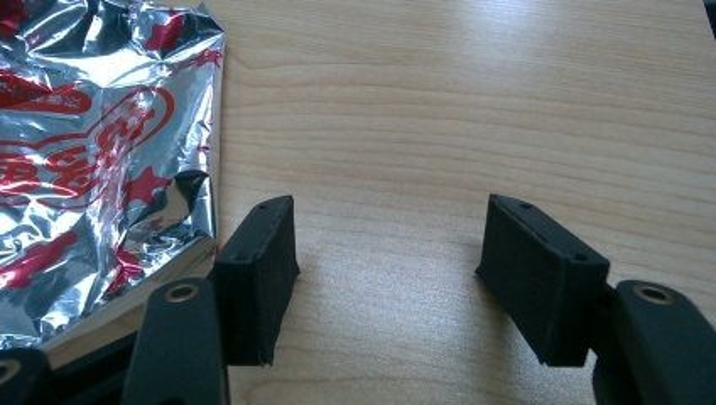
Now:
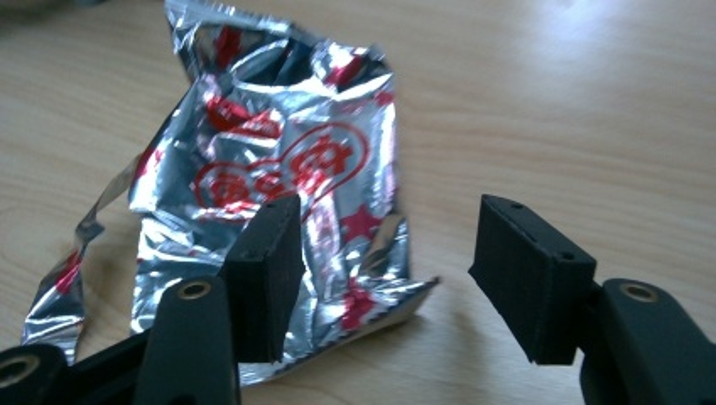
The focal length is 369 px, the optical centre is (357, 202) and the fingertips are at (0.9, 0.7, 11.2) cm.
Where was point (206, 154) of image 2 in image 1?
out of view
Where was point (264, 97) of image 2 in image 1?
[69, 67]
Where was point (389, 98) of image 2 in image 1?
[213, 57]
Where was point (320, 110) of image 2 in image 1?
[135, 77]
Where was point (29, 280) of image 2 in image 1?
out of view
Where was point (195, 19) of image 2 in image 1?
out of view
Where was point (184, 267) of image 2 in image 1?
out of view
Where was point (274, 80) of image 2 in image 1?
[81, 47]
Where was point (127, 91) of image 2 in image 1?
out of view
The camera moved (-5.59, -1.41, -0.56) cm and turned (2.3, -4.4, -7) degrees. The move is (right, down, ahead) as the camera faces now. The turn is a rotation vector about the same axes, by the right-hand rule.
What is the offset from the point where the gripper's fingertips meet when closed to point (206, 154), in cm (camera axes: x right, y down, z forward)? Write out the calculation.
Same point in image 1: out of view, so can't triangulate
Depth ~ 13.5 cm
Right of the camera = (x - centre x) * depth / focal length = (206 - 357) * 13.5 / 369 = -5.5 cm
Down from the camera = (y - centre y) * depth / focal length = (154 - 202) * 13.5 / 369 = -1.8 cm
Offset = (right, down, depth) - fingertips = (-5.5, -1.8, 13.5) - (0.9, 0.7, 11.2) = (-6.4, -2.5, 2.3) cm
Would closing now pinch that exact spot? no
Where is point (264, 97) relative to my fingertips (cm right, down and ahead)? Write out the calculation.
Same point in image 1: (69, 67)
Lens distortion: small
Without the rotation = (69, 67) rotated by (-2.3, 4.4, 7) degrees = (132, 60)
Shift in x = 132 - 264 = -132 px
Pixels from centre = 132 - 357 = -225 px
Depth = (focal length * move right - pixels from centre * move ahead) / shift = (369 * (-5.59) - (-225) * (-0.56)) / (-132) = (-2062.71 - 126) / (-132) = -2188.71 / (-132) = 16.6 cm
Right of the camera = (x - centre x) * depth / focal length = (264 - 357) * 16.6 / 369 = -4.2 cm
Down from the camera = (y - centre y) * depth / focal length = (97 - 202) * 16.6 / 369 = -4.7 cm
Offset = (right, down, depth) - fingertips = (-4.2, -4.7, 16.6) - (0.9, 0.7, 11.2) = (-5.1, -5.4, 5.4) cm
Would closing now pinch that exact spot? no
